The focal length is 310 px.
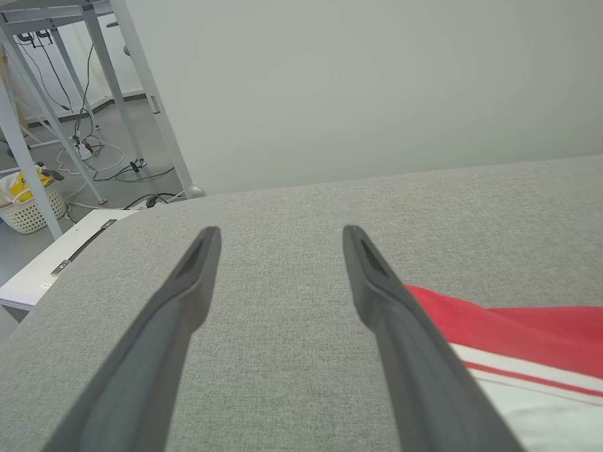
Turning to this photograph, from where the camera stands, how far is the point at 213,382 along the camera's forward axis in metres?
0.211

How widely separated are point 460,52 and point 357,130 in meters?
0.202

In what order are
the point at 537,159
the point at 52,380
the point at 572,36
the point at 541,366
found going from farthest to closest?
the point at 537,159
the point at 572,36
the point at 52,380
the point at 541,366

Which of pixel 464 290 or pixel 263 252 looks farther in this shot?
pixel 263 252

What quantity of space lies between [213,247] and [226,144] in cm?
58.5

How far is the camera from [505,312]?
225mm

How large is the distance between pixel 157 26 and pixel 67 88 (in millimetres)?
2289

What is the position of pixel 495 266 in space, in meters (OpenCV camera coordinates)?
(0.155, 0.032, 0.258)

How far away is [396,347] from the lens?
74mm

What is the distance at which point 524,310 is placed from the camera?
0.219 meters

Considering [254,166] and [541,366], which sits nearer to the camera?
[541,366]

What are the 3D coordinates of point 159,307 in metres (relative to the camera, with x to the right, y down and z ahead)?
(-0.033, 0.019, 0.070)

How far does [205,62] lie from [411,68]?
362 millimetres

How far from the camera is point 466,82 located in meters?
0.534

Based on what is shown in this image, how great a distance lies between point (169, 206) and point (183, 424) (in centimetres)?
32.5

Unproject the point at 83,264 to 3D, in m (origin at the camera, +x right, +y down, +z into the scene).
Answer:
(-0.275, 0.049, 0.358)

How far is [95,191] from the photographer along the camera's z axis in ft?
4.047

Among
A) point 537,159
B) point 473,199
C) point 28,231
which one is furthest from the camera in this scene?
point 28,231

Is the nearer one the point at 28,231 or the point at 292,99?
the point at 292,99

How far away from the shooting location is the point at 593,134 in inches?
22.76

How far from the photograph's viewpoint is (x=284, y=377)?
208 millimetres

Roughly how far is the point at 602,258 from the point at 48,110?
1.509 metres

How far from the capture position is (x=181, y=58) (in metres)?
0.526
